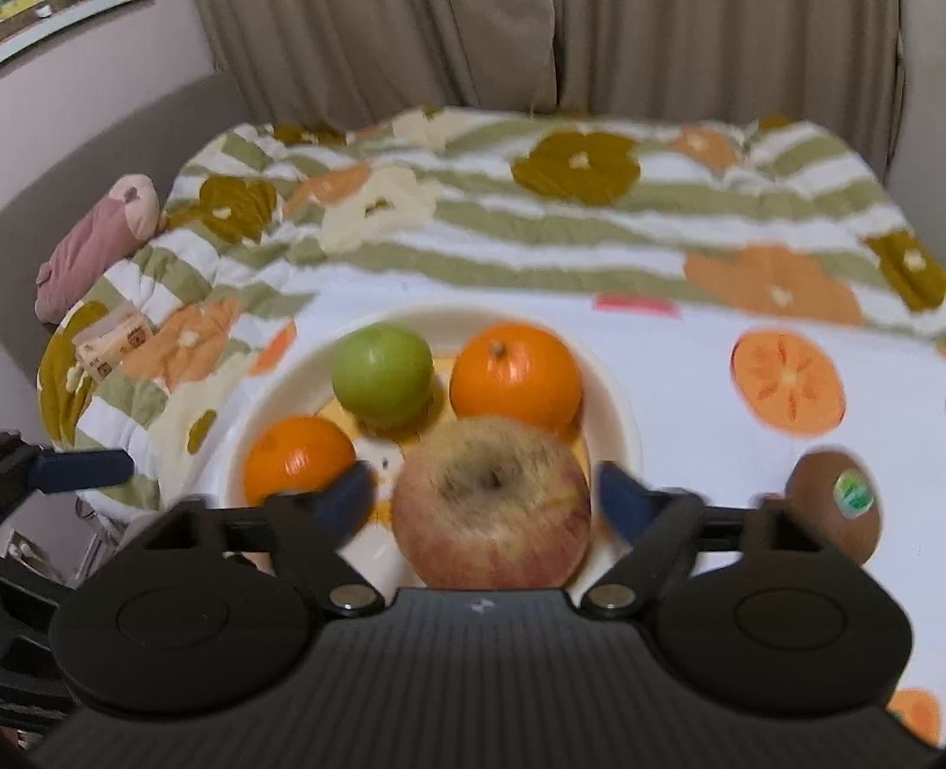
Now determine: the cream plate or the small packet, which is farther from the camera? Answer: The small packet is farther.
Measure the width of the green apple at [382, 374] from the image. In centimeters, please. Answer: About 5.6 cm.
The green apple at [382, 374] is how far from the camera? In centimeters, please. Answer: 20.8 cm, roughly.
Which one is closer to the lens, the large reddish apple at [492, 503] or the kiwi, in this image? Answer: The large reddish apple, I think.
